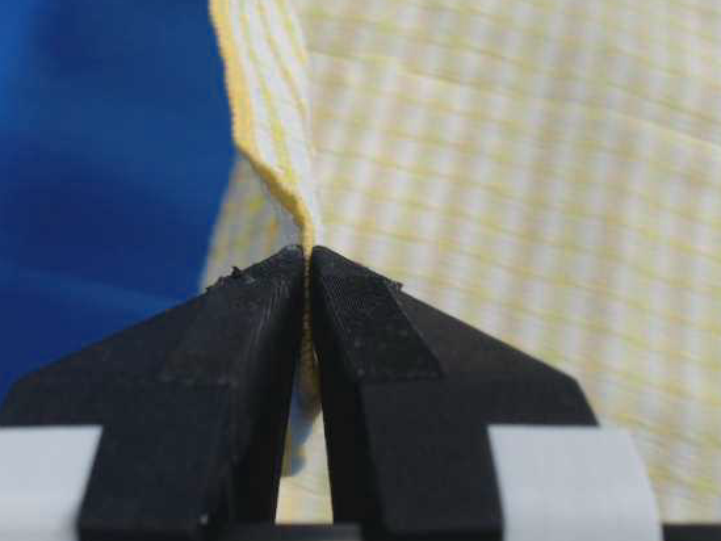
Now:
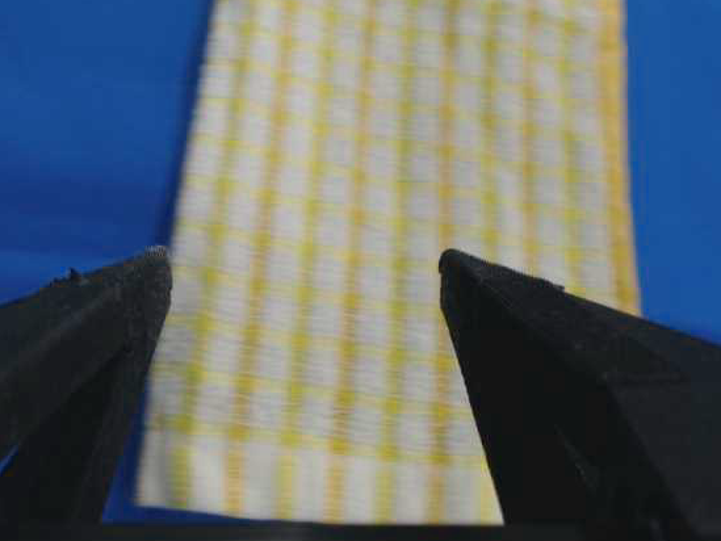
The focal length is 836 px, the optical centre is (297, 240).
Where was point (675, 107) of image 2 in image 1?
out of view
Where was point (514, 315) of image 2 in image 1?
on the gripper
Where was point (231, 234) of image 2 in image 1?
hidden
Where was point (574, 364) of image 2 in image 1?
on the gripper
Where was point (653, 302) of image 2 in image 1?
out of view
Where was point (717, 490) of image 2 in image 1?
on the gripper
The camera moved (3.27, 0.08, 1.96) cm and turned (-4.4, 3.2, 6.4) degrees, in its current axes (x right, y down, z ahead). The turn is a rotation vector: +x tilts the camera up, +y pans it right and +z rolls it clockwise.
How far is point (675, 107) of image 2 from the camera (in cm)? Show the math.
Match in image 1: out of view, so can't triangulate
Depth: about 27.3 cm
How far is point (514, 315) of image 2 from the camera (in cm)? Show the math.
Match in image 1: it moves with the camera, so can't triangulate
Depth: about 11.4 cm
